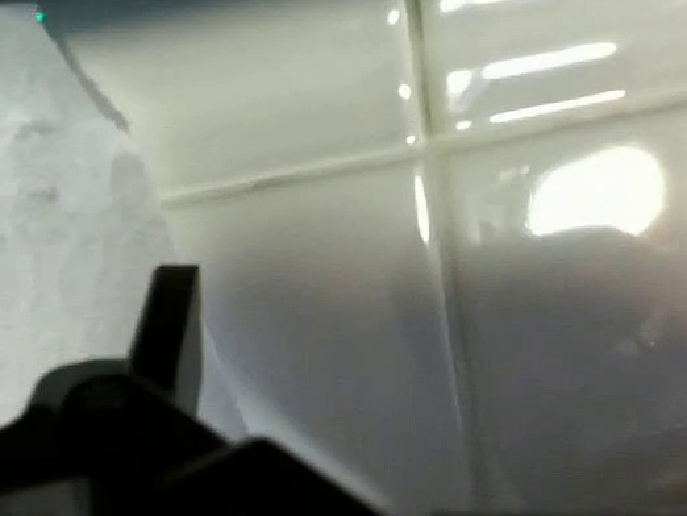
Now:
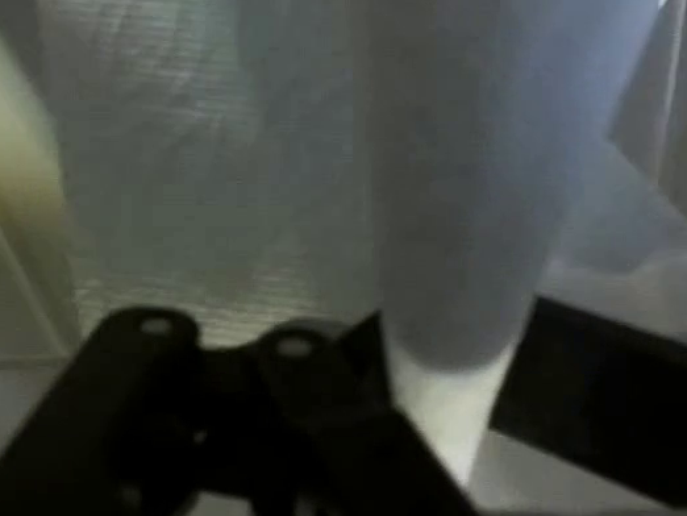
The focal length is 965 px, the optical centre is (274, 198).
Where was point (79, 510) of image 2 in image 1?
on the gripper
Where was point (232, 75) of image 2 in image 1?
hidden
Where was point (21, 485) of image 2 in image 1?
on the gripper
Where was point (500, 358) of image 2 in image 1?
out of view
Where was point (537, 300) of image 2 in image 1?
out of view
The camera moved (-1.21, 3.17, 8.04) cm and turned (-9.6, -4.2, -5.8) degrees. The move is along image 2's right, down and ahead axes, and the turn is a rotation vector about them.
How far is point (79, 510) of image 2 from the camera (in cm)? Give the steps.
In image 1: it moves with the camera, so can't triangulate
Depth by eye ≈ 9.6 cm
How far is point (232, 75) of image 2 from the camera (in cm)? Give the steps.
In image 1: hidden, so can't triangulate
Depth by eye ≈ 18.4 cm
